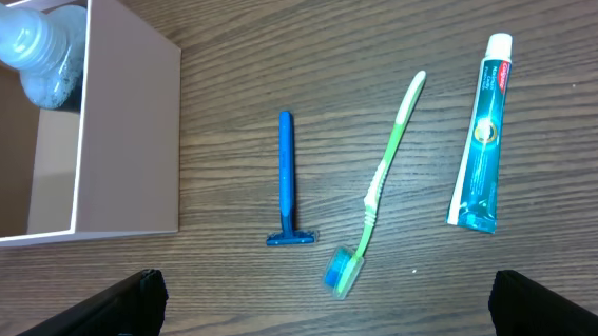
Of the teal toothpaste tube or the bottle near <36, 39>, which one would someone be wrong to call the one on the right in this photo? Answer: the bottle
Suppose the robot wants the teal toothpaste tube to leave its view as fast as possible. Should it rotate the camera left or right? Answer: left
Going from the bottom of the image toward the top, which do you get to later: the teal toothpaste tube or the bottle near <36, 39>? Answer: the bottle
